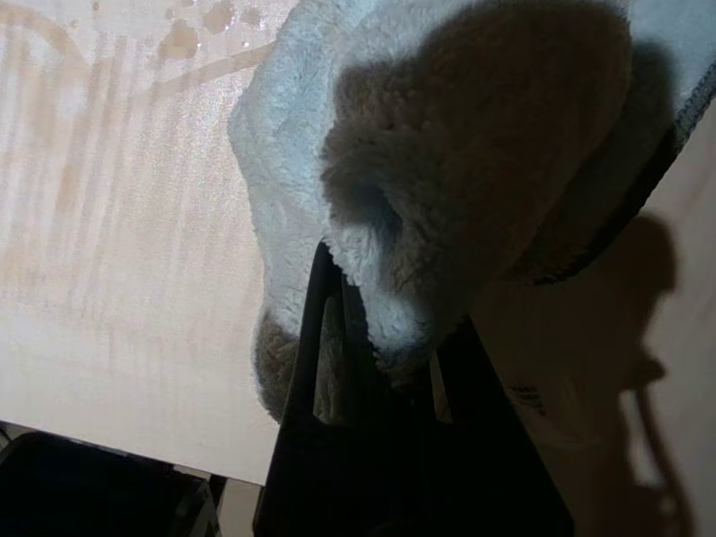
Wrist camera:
[request] Find the distance between the point at column 587, row 378 and the camera.
[a] 13.8 centimeters
[b] 26.6 centimeters
[reply] [b] 26.6 centimeters
[request] Depth estimate for the point at column 154, row 82, please.
[a] 8.6 centimeters
[b] 17.5 centimeters
[c] 24.9 centimeters
[d] 12.2 centimeters
[reply] [c] 24.9 centimeters
[request] What is the depth value of the point at column 697, row 461?
[a] 27.2 centimeters
[b] 44.1 centimeters
[reply] [a] 27.2 centimeters
[request] What's the distance between the point at column 13, row 388 and the point at column 11, row 60?
[a] 7.5 centimeters
[b] 1.6 centimeters
[c] 3.4 centimeters
[d] 16.5 centimeters
[reply] [d] 16.5 centimeters
[request] Which object, the point at column 11, row 60 or the point at column 13, row 388, has more distance to the camera?
[a] the point at column 11, row 60
[b] the point at column 13, row 388
[reply] [b] the point at column 13, row 388
[request] In the actual world, the point at column 587, row 378 is how far from the point at column 9, row 66?
[a] 15.4 centimeters
[b] 30.1 centimeters
[c] 115.1 centimeters
[d] 58.8 centimeters
[reply] [b] 30.1 centimeters
[request] Give me the range from the camera to the point at column 88, row 183.
[a] 11.4 centimeters
[b] 7.5 centimeters
[c] 17.3 centimeters
[d] 26.3 centimeters
[reply] [d] 26.3 centimeters
